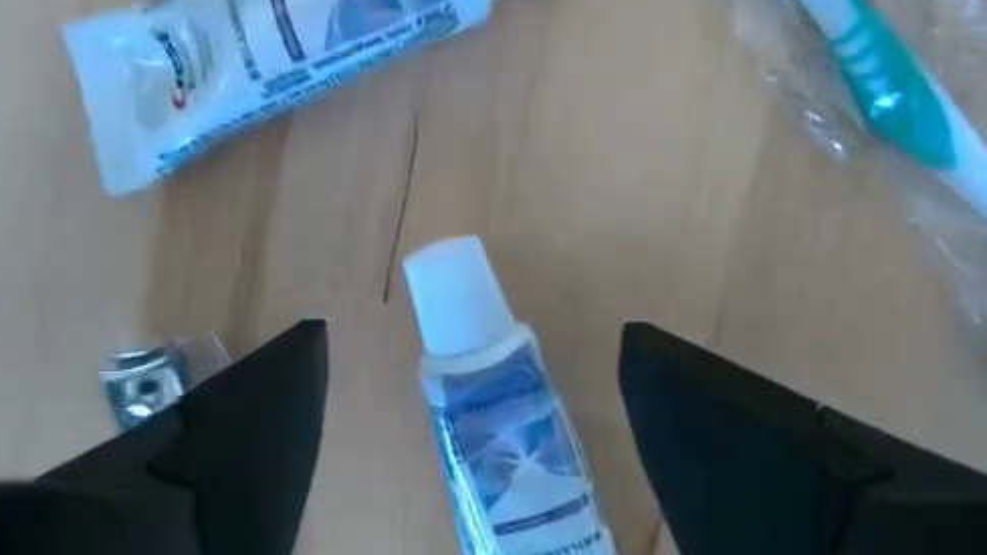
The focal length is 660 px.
**Question:** I need the distance from the fingertips to the toothbrush. (Unit: centimeters) Answer in JSON.
**Answer:** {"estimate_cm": 8.6}

**Question:** How far laterally do the gripper fingers have to travel to be aligned with the bigger tube @ (321,11), in centimeters? Answer in JSON. Use signs: + is right.
**Answer:** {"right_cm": -2.7}

**Question:** What's the distance from my viewpoint to the small tube @ (495,414), in centimeters? Answer in JSON.
**Answer:** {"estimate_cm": 11.8}

**Question:** For a straight-on approach to the small tube @ (495,414), what lateral and vertical repositioning does the gripper need first, in centimeters? Answer in JSON. Use signs: + is right and down.
**Answer:** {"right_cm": 0.3, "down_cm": 1.5}

**Question:** How much does the wrist need to advance for the fingertips to be even with the bigger tube @ (321,11), in centimeters? Answer in JSON.
**Answer:** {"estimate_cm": 2.4}

**Question:** In the eye-in-hand camera, how far vertically is the bigger tube @ (321,11) from the gripper's approach line, in centimeters? Answer in JSON. Positive means down.
**Answer:** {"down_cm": -5.3}

